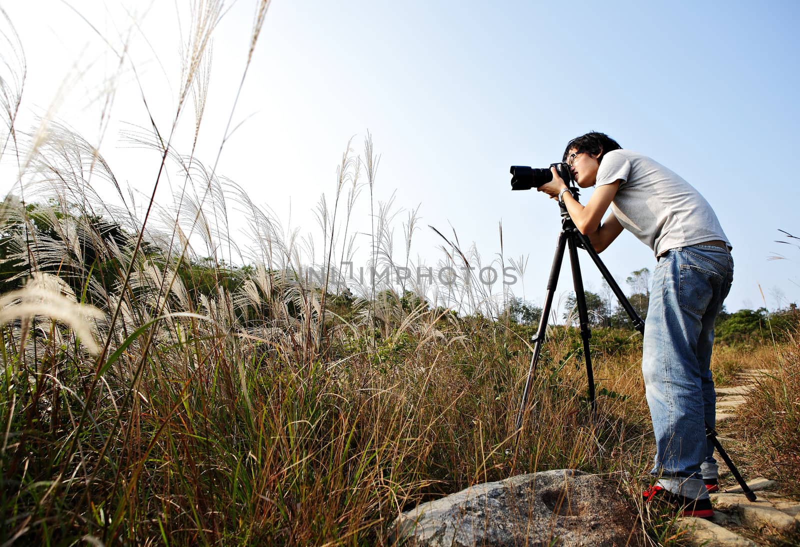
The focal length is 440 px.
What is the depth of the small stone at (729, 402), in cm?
434.8
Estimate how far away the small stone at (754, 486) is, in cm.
243.8
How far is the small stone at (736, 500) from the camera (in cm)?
218.6
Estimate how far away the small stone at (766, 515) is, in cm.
195.5
